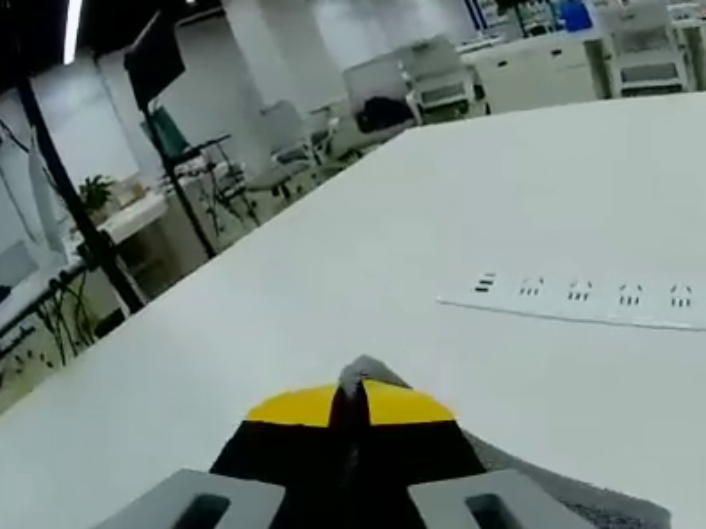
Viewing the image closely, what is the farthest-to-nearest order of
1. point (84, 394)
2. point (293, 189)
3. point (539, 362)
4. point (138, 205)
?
point (293, 189) → point (138, 205) → point (84, 394) → point (539, 362)

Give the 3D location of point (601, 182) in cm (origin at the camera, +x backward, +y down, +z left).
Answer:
(-36.7, -8.6, -29.4)

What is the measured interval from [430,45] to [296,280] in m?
2.523

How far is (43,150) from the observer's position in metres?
0.557

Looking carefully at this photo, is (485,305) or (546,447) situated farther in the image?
(485,305)

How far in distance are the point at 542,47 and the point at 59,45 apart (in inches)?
190.52

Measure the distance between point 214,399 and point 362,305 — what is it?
0.166m

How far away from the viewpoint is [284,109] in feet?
10.420

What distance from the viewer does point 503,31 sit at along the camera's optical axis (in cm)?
447.0

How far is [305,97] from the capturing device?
3836mm

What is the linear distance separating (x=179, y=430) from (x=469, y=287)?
0.285m

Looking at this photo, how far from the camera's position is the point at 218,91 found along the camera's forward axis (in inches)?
167.36

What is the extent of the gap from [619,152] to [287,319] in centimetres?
47.6

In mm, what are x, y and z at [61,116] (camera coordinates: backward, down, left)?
(-3261, -1647, 3503)

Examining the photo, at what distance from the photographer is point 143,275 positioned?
9.446 feet

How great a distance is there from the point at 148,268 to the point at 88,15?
292.8 cm

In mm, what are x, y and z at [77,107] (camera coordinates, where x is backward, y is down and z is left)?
(-3386, -1791, 3357)

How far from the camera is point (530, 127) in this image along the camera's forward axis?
0.625 meters

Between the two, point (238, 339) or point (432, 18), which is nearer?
point (238, 339)

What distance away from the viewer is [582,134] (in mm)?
500

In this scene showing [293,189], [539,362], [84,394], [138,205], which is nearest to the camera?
[539,362]

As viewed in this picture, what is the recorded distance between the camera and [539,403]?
0.650ft

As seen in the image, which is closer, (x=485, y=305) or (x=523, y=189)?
(x=485, y=305)
